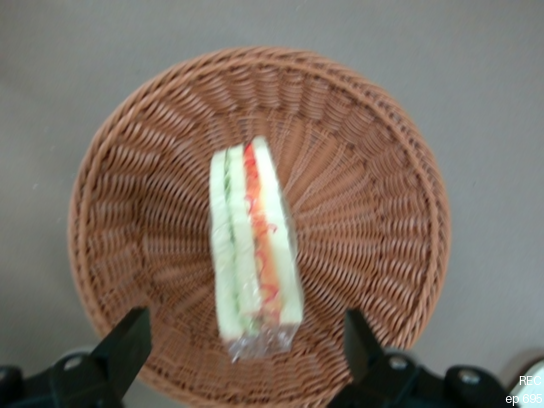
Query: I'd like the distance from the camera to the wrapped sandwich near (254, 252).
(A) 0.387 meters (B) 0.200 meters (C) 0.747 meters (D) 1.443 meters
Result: (B)
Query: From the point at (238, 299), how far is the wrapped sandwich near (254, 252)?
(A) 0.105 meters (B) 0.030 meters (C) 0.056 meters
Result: (B)
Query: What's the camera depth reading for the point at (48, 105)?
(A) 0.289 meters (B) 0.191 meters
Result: (A)
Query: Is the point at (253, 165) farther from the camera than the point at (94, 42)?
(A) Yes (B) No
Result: (B)
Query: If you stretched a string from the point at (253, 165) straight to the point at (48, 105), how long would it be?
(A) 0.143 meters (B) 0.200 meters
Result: (B)
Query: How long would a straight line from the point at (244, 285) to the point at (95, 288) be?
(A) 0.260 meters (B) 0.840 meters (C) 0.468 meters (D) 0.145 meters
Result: (D)
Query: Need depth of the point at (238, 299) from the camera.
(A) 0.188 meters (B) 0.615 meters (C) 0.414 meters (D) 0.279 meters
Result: (A)
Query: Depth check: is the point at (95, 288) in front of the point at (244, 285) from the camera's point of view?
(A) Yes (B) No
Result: (B)
